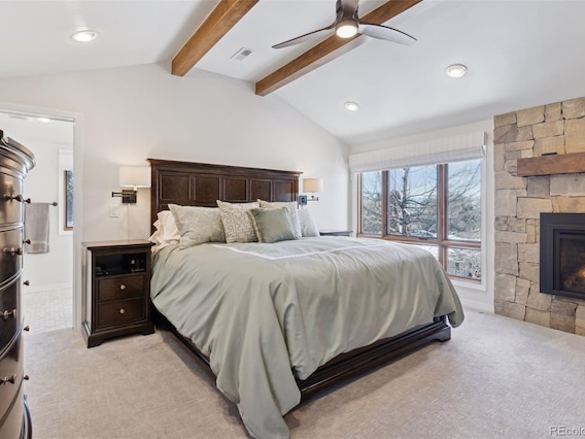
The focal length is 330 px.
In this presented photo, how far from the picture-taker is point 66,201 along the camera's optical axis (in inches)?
192

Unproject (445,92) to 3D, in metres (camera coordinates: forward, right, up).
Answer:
(3.72, 1.70, 1.41)

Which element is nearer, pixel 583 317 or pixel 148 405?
pixel 148 405

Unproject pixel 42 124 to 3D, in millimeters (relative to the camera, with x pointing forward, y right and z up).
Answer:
(4108, -3139, 1196)

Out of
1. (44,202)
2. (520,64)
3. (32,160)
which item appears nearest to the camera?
(32,160)

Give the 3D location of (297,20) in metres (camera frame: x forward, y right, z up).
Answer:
(3.00, 0.04, 1.80)

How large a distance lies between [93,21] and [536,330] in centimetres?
464

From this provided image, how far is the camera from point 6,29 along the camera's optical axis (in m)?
2.14

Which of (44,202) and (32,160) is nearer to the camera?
(32,160)

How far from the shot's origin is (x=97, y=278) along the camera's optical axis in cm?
289

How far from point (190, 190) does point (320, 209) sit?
2.20 meters

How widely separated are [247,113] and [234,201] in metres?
1.22

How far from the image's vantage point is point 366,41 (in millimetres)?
3131

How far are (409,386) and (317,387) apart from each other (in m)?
0.64

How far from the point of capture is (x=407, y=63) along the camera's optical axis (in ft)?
11.4

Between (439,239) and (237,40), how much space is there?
3515mm

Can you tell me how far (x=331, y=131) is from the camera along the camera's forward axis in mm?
5337

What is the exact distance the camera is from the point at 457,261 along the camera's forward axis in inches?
173

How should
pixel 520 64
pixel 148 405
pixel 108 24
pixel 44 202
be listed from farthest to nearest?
1. pixel 44 202
2. pixel 520 64
3. pixel 108 24
4. pixel 148 405

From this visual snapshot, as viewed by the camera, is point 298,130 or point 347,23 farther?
point 298,130

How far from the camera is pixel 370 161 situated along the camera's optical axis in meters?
5.18

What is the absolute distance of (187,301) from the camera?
7.97 feet

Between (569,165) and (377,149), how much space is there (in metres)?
2.42
